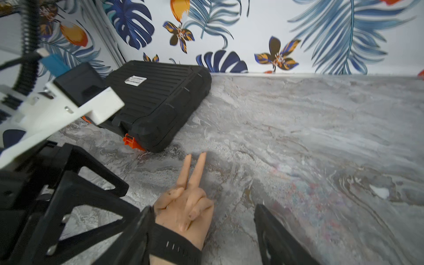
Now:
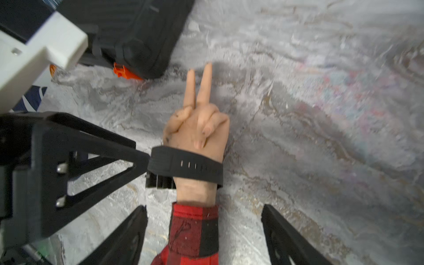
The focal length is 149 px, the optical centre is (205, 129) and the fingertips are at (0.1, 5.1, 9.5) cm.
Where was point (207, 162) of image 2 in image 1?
[188, 248]
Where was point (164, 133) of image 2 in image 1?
[153, 208]
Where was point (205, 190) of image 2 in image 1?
out of view
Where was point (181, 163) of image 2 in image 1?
[167, 244]
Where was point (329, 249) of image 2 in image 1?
out of view
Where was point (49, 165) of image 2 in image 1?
[58, 216]
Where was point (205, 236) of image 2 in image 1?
out of view
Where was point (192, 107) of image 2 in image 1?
[184, 187]
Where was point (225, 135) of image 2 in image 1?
[208, 221]
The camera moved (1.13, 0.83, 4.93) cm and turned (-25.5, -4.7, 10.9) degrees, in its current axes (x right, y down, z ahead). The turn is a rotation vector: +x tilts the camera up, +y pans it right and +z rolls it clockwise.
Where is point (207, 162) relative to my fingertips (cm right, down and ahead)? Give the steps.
In image 1: (188, 248)
Lens distortion: small
Without the rotation = (188, 248) rotated by (25.5, 4.7, -10.9) degrees = (215, 164)
Parallax in x = 215 − 207 = 8 px, too small to triangulate
Estimated depth ≈ 15.2 cm
Right of the camera ≈ 0.2 cm
Down from the camera ≈ 3.2 cm
Offset = (right, down, depth) − fingertips = (0.2, 3.2, 15.2) − (0.1, 5.1, 9.5) = (0.1, -1.9, 5.7) cm
Between the fingers? no
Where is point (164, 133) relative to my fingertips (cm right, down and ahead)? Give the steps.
In image 1: (153, 208)
Lens distortion: small, but non-square pixels can throw off triangulation
Estimated depth ≈ 20.4 cm
Right of the camera = (x − centre x) × depth ÷ focal length = (164 − 205) × 20.4 ÷ 149 = -5.6 cm
Down from the camera = (y − centre y) × depth ÷ focal length = (133 − 129) × 20.4 ÷ 149 = 0.5 cm
Offset = (right, down, depth) − fingertips = (-5.6, 0.5, 20.4) − (0.1, 5.1, 9.5) = (-5.7, -4.6, 10.9) cm
Between the fingers? no
